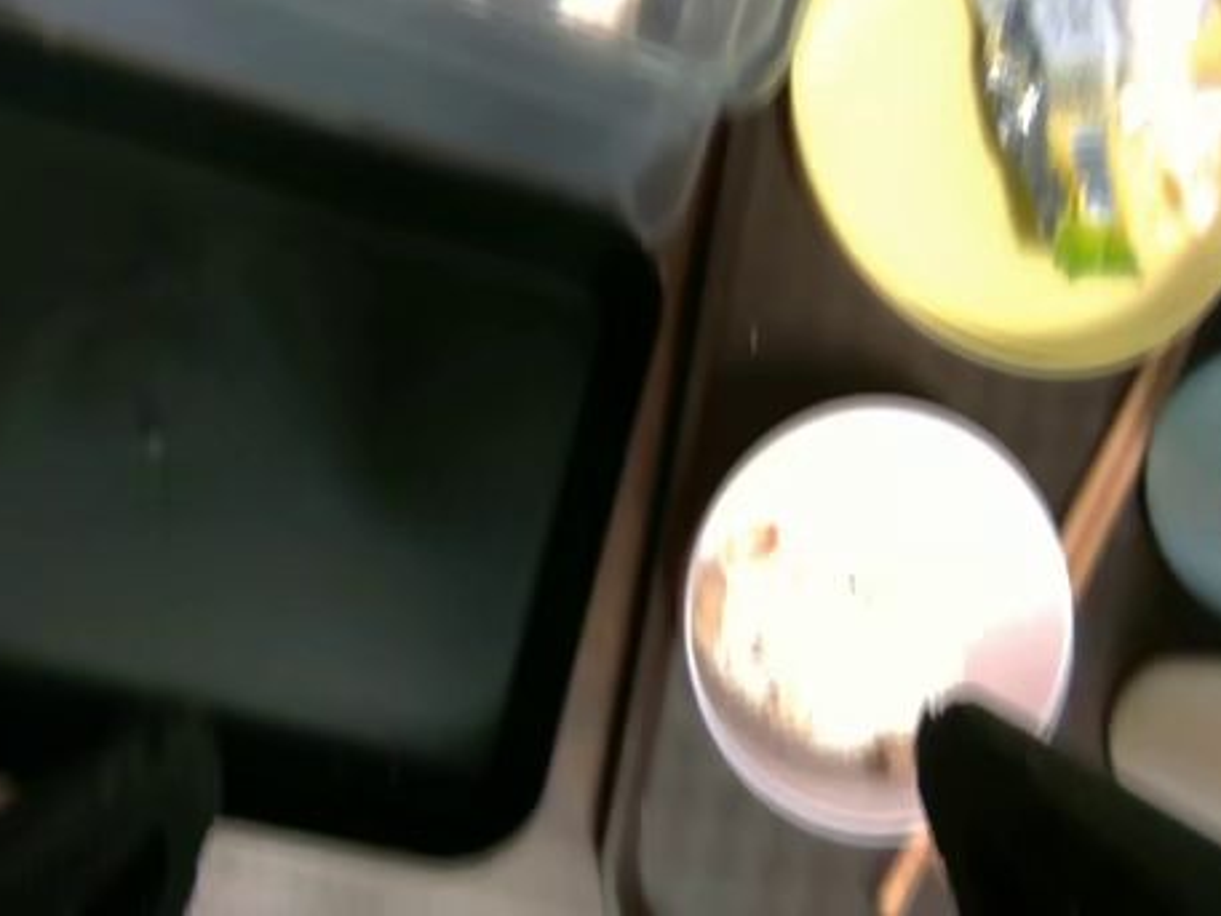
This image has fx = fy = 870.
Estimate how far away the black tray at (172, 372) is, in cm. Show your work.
True size ≈ 18.7 cm
Edge pixels: (70, 731), (189, 90)
Apparent size = √((189 - 70)² + (731 - 90)²) = 652 px
Distance from the camera = focal length × true size / apparent size = 870 × 18.7 / 652 = 25.0 cm
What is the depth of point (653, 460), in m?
0.287
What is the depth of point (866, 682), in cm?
28.3
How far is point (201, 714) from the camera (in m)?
0.256
